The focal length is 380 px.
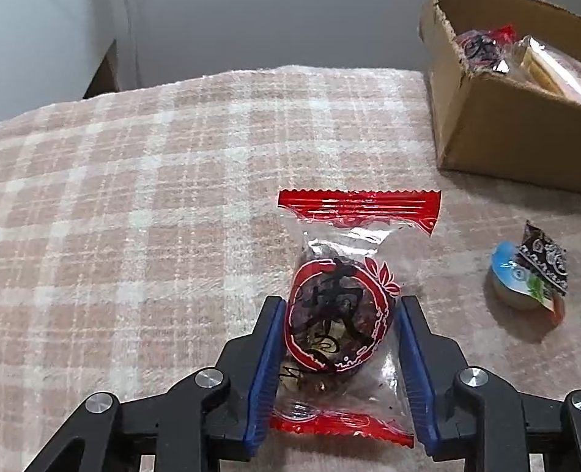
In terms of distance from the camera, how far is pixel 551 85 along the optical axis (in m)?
0.183

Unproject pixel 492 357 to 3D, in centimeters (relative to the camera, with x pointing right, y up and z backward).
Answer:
(8.0, -5.1, -13.1)

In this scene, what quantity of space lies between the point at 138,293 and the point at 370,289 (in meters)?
0.100

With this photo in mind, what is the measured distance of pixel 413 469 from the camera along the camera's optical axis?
109 mm

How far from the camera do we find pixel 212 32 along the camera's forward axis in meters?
0.591

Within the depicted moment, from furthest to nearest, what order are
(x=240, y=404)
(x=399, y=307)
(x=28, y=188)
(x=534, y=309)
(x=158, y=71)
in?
(x=158, y=71)
(x=28, y=188)
(x=534, y=309)
(x=399, y=307)
(x=240, y=404)

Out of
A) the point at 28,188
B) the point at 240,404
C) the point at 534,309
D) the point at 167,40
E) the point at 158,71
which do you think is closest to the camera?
the point at 240,404

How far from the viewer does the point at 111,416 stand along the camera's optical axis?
2.73 inches

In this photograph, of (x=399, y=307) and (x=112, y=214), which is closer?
(x=399, y=307)

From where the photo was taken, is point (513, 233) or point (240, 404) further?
point (513, 233)

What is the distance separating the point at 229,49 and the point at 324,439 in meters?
0.661

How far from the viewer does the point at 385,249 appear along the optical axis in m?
0.114

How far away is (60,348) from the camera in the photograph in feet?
0.444

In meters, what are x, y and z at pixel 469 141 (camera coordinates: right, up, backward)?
(0.088, 0.046, -0.166)

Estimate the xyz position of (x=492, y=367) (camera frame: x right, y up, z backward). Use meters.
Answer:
(0.079, -0.055, -0.129)

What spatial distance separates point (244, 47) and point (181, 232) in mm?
569

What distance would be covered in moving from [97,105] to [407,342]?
238 millimetres

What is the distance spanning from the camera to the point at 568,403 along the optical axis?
0.059m

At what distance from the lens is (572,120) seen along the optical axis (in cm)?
13.4

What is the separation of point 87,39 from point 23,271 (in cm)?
45.9

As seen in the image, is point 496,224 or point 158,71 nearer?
point 496,224

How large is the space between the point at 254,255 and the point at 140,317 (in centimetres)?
5.6

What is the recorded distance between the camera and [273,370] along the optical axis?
0.094 m
